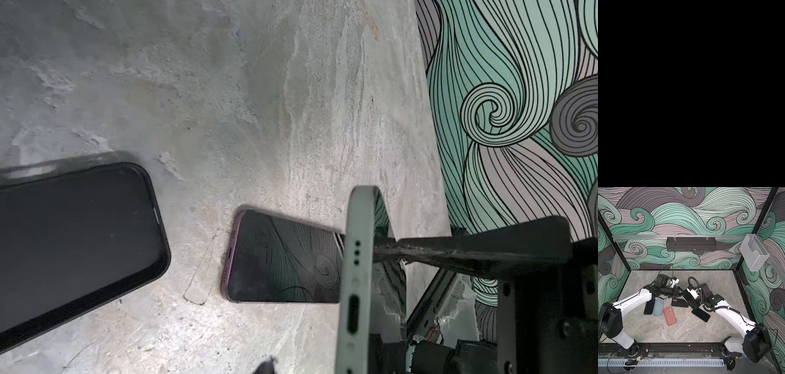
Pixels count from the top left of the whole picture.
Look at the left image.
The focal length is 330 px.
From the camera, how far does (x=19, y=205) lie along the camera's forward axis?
20.3cm

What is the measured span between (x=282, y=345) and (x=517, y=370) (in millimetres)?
217

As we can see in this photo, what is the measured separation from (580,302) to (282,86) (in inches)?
11.01

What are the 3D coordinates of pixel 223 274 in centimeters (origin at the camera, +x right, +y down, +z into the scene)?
(-5.7, 6.5, 28.2)

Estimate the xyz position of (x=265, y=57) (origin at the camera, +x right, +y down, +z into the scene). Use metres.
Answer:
(-0.027, -0.110, 0.314)

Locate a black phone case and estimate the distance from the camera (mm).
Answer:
[24, 248], 204 mm

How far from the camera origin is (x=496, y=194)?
0.609 metres

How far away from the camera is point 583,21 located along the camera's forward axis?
431 mm

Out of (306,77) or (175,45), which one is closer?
(175,45)

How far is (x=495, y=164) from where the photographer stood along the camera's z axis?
1.938 feet

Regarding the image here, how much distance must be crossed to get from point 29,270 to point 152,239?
0.060 metres

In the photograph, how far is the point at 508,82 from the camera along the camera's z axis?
0.528 m

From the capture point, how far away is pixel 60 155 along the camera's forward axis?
21.5cm

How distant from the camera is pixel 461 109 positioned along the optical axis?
0.599 m

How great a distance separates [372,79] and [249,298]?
0.299m

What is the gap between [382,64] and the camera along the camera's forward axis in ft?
1.478

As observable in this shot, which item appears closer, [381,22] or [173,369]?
[173,369]

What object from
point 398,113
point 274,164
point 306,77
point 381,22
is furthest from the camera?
point 398,113
